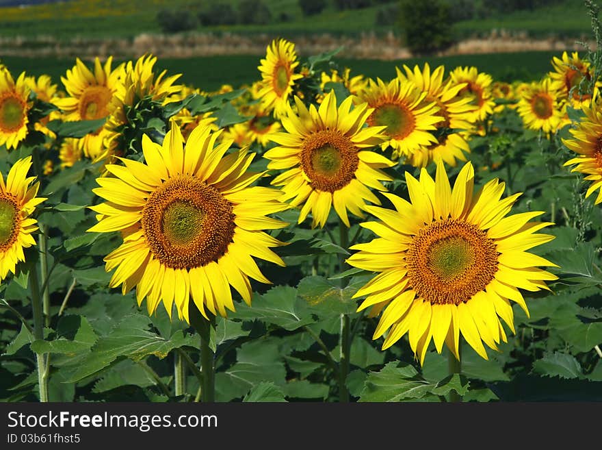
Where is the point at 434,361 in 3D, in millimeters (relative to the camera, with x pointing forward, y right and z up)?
(3059, 578, -592)

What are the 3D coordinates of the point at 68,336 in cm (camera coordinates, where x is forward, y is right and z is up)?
(285, -94, -45)

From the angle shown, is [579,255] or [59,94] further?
[59,94]

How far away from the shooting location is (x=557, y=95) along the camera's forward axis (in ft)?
19.5

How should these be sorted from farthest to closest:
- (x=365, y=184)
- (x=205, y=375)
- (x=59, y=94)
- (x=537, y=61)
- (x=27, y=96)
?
(x=537, y=61)
(x=59, y=94)
(x=27, y=96)
(x=365, y=184)
(x=205, y=375)

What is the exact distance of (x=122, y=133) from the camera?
9.65ft

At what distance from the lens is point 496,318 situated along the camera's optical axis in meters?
2.24

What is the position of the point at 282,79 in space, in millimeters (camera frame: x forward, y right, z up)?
(4754, -126, 979)

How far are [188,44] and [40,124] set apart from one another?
45.5 metres

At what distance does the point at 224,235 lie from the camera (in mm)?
2342

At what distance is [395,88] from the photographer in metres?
3.88

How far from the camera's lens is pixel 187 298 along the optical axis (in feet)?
7.53

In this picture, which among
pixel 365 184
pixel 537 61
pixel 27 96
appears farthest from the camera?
pixel 537 61

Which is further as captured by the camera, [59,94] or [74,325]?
[59,94]

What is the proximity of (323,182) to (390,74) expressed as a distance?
83.9 ft

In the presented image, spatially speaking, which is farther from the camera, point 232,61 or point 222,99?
point 232,61

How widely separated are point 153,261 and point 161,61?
40349 millimetres

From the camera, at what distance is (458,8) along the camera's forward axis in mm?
70000

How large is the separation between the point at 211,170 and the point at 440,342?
92 cm

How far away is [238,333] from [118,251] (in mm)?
709

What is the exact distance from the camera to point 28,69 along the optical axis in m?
32.8

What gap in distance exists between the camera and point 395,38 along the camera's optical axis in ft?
194
